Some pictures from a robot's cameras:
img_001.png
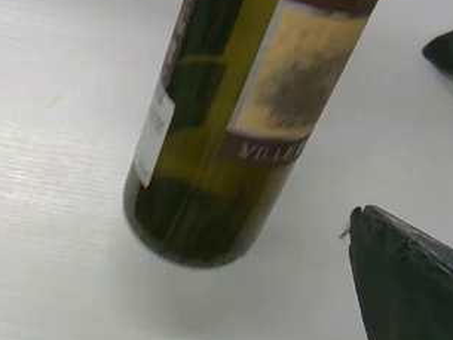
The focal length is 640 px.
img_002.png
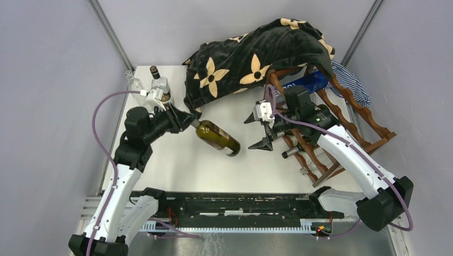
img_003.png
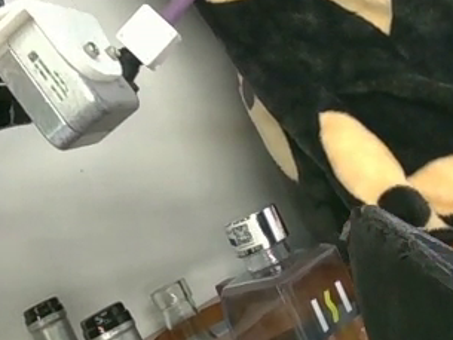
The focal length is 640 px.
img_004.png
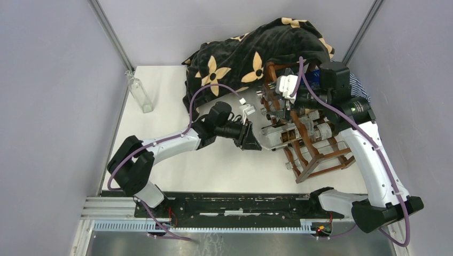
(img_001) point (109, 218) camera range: 40 cm
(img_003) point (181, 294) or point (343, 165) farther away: Point (181, 294)
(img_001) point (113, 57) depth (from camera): 44 cm
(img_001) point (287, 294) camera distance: 42 cm
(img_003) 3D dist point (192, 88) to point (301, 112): 18 cm
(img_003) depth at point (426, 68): 42 cm
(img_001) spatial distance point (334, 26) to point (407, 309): 15 cm
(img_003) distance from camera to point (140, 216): 54 cm
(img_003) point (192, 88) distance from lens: 60 cm
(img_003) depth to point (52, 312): 44 cm
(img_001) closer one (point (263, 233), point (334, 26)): Point (334, 26)
